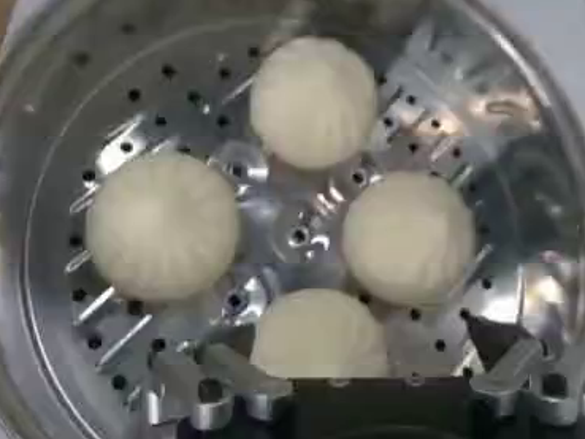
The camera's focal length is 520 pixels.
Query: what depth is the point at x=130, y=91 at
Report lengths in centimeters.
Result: 30.2 cm
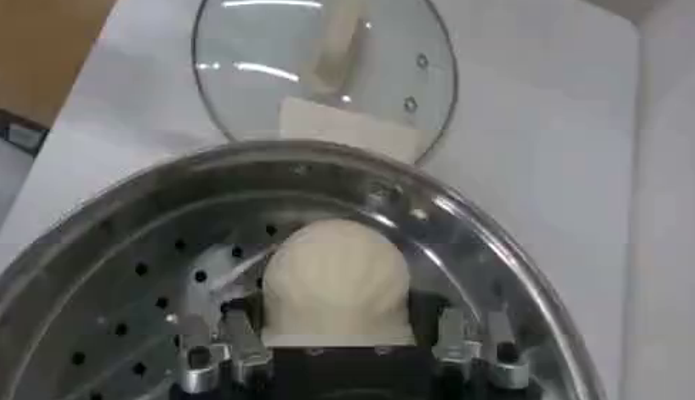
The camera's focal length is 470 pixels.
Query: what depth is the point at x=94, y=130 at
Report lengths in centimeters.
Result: 40.8 cm
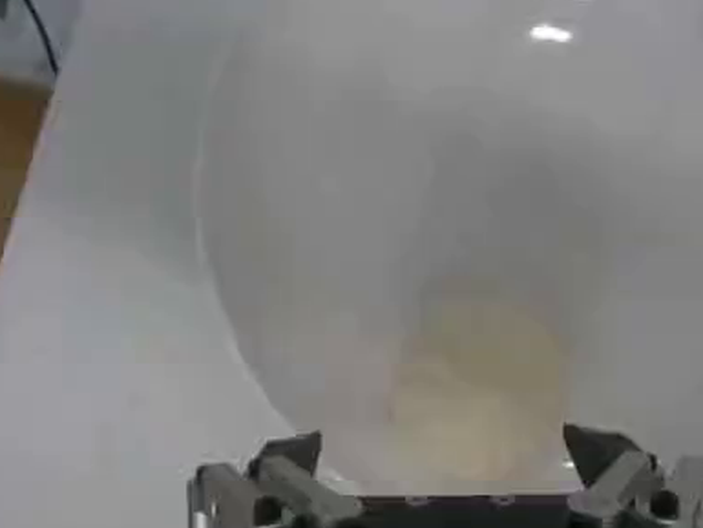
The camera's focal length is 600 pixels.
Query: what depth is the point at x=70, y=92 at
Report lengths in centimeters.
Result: 27.8 cm
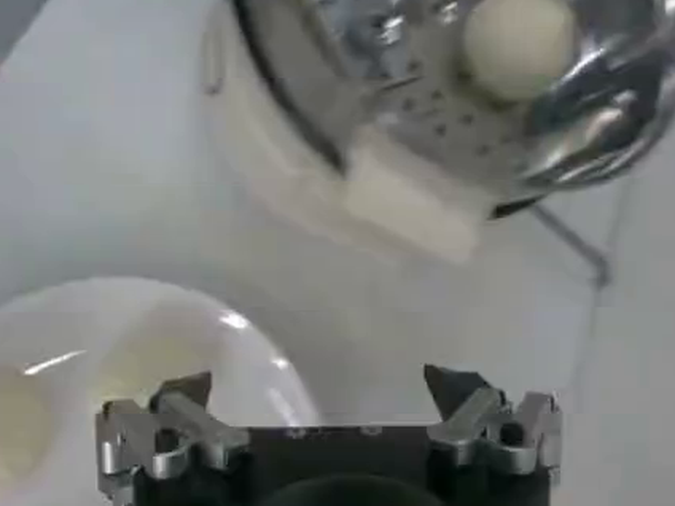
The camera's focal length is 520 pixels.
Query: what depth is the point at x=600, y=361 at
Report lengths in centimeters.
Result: 54.3 cm
